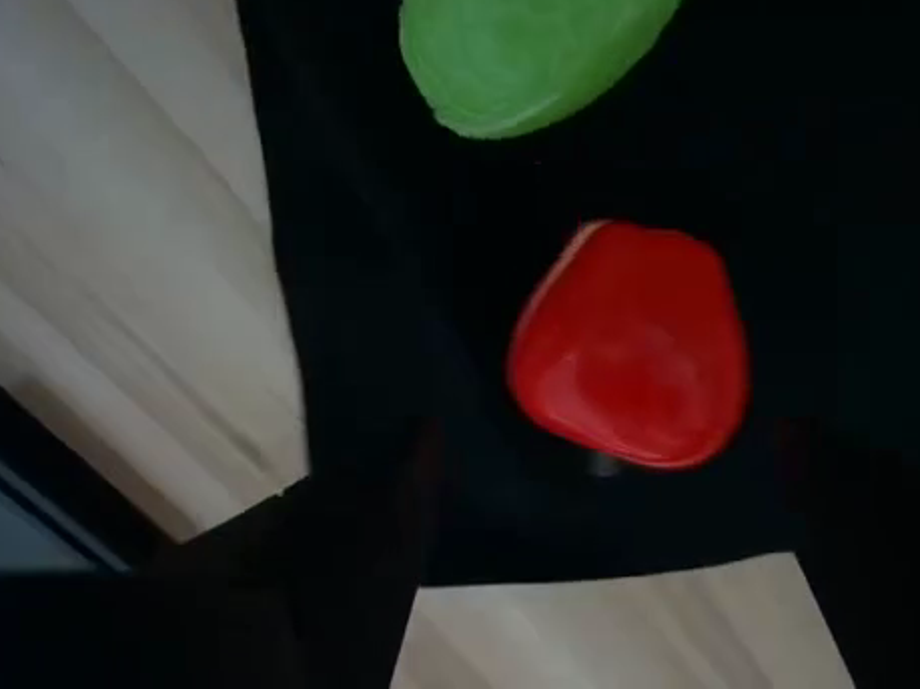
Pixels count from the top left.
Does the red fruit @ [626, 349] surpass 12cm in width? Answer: No.
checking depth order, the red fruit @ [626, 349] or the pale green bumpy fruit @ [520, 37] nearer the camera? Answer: The pale green bumpy fruit.
